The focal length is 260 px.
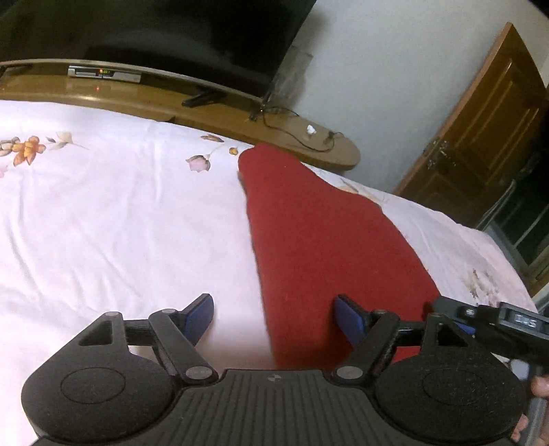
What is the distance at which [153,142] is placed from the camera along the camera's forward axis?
27.9 cm

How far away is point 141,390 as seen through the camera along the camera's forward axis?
0.049 m

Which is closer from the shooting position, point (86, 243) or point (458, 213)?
point (86, 243)

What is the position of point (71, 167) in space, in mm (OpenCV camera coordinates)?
(-204, -71, 190)

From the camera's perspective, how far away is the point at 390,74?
3.088 ft

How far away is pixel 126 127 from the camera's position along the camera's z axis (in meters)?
0.276

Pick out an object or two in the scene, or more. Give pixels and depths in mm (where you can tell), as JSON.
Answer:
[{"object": "set-top box", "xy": [105, 73], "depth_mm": 542}, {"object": "white flowered bedsheet", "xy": [120, 213], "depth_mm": 190}, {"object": "wooden door", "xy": [480, 130], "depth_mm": 1035}, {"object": "long wooden TV stand", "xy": [213, 113], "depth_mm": 661}, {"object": "red garment", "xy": [326, 233]}]

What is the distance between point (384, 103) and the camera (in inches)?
41.62

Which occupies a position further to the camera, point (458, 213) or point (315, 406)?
point (458, 213)

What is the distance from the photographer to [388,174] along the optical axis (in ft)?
4.537

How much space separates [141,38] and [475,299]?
1.061 meters

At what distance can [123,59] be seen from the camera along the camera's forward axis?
52.6 centimetres

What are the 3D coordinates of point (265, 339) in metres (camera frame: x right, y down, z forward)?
(-0.008, 0.070, 0.169)

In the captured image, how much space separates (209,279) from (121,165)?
15.9 centimetres

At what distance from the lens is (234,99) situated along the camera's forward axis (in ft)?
2.488

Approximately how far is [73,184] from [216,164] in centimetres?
17.3

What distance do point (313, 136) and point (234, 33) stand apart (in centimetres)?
47.3

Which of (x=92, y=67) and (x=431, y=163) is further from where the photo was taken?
(x=431, y=163)
